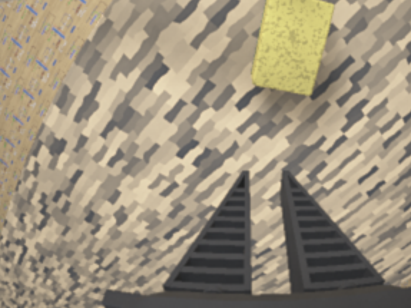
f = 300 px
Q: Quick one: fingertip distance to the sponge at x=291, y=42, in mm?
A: around 168 millimetres
